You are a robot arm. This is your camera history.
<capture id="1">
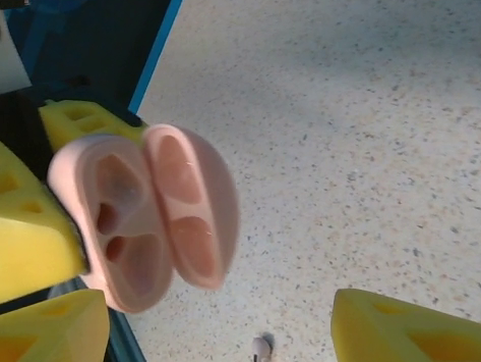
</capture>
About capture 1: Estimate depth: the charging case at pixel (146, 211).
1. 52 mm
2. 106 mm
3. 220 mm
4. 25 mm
2
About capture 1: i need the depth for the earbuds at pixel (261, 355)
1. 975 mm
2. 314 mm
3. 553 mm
2
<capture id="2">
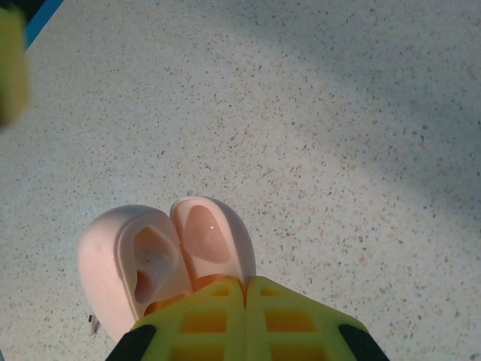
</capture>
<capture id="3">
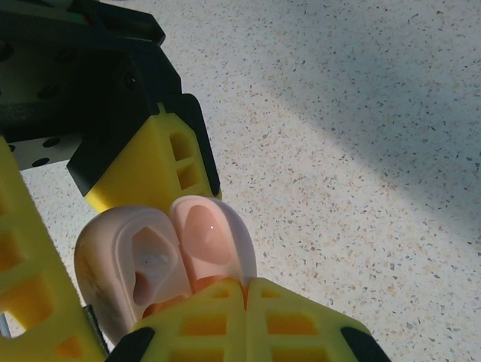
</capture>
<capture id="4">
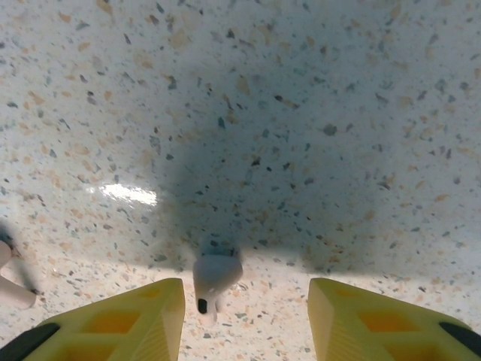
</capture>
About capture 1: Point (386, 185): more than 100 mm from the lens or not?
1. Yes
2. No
1
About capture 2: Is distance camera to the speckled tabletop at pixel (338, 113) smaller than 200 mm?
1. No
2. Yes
1
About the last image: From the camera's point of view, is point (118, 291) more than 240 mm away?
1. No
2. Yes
1
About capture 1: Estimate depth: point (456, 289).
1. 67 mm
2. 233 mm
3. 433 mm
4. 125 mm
2
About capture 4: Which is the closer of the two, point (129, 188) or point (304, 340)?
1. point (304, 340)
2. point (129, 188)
2
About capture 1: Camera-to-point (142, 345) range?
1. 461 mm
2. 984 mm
1
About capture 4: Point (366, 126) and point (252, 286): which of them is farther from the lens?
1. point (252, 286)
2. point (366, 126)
1
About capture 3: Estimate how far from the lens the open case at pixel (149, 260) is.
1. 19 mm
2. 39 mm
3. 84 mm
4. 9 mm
3
